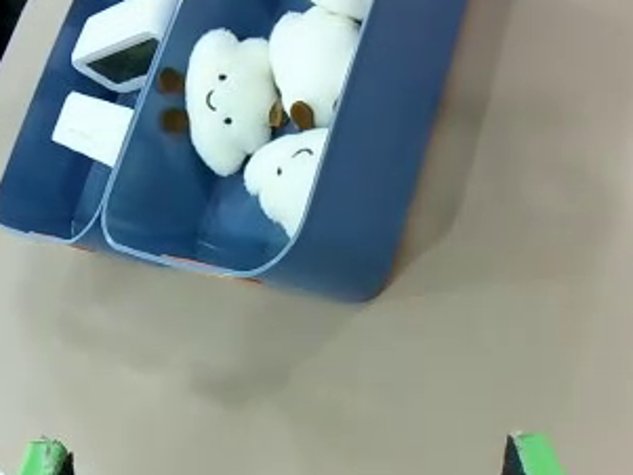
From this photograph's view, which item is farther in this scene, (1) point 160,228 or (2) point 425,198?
(1) point 160,228

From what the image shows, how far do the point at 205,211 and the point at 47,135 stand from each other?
21.5 centimetres

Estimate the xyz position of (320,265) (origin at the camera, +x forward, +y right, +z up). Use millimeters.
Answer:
(415, 2, -15)

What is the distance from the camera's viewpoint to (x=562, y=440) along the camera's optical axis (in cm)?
36.2

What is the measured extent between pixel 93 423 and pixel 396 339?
302 millimetres

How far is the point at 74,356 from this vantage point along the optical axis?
2.166ft

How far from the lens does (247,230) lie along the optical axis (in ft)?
1.807

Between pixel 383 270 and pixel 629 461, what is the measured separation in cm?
18.5

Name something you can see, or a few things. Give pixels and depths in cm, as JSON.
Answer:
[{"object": "basket", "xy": [36, 192], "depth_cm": 68.4}]

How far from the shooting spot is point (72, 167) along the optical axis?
2.327ft

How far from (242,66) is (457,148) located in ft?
0.547

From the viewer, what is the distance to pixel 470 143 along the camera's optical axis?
0.458 metres

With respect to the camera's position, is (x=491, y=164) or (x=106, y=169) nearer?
(x=491, y=164)

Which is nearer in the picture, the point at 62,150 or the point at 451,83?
the point at 451,83

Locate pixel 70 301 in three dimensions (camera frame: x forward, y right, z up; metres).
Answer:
(0.694, -0.232, -0.060)

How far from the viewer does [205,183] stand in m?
0.578

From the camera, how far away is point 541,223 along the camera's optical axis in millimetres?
409

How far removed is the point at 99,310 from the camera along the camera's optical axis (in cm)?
65.5
